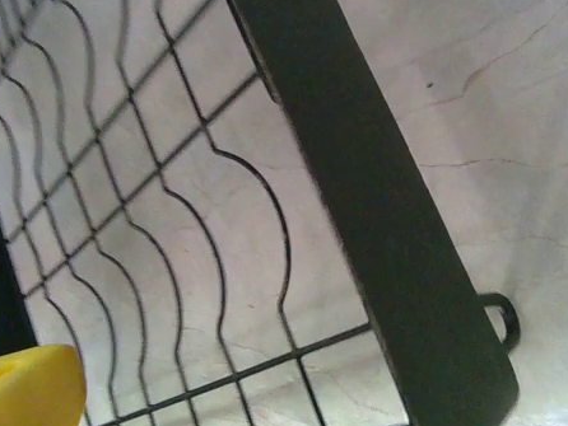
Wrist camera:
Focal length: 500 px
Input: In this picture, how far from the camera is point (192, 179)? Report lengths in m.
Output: Approximately 0.239 meters.
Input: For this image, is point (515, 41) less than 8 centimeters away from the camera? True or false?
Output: False
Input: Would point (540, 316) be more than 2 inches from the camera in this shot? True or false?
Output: True
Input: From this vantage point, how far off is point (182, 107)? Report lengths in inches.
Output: That's 9.3 inches.
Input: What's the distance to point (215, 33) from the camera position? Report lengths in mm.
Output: Estimated at 215 millimeters.
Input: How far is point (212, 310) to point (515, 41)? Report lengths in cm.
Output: They're about 17.5 centimeters apart.
